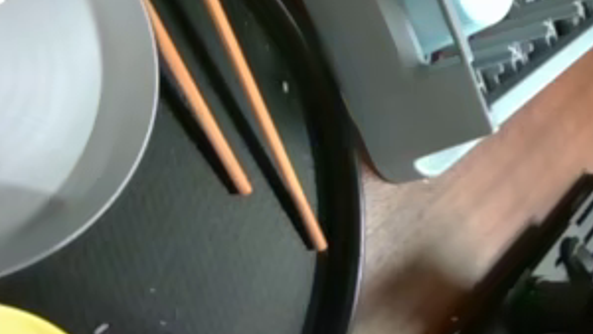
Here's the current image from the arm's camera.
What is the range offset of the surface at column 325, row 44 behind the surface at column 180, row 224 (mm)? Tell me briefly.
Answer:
by 65 millimeters
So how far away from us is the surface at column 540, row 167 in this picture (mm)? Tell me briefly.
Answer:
It's 559 millimeters away.
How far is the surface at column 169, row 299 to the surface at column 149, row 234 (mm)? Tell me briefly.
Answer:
About 35 millimeters apart.
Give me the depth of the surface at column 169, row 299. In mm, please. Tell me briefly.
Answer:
345 millimeters.
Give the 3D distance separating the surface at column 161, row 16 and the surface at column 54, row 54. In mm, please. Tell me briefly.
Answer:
58 millimeters
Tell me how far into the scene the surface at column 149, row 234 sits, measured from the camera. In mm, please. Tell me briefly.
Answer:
Estimated at 343 millimeters.
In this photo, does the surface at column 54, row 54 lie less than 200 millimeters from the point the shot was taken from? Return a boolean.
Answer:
false
